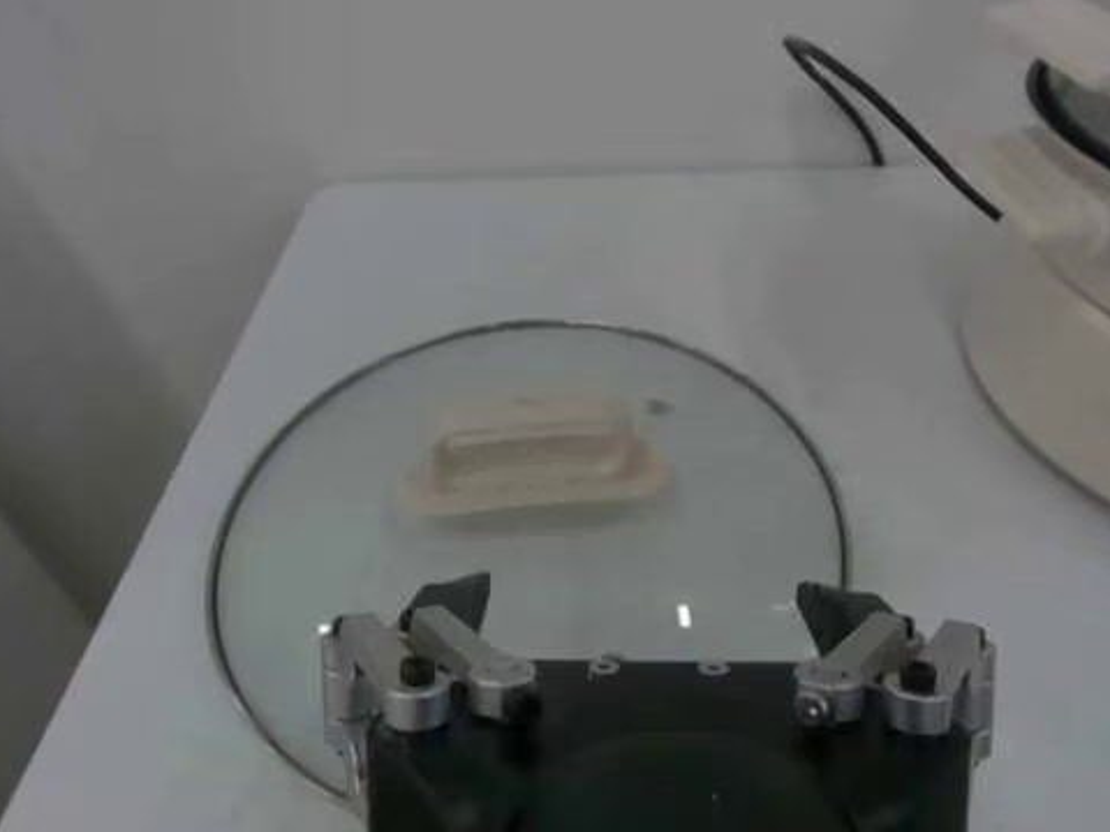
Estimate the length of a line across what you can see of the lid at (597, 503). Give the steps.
Actual span ≈ 27.0 cm
Edges: (208, 618), (809, 442)
Span in the image = √((809 - 208)² + (618 - 442)²) = 626 px
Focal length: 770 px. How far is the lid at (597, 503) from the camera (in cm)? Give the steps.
Distance from the camera = focal length · actual span / span in the image = 770 · 27.0 / 626 = 33.2 cm
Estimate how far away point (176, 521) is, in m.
0.333
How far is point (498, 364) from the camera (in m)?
0.408
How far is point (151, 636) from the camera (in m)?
0.291
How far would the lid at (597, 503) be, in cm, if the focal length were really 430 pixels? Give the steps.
Distance from the camera = focal length · actual span / span in the image = 430 · 27.0 / 626 = 18.5 cm
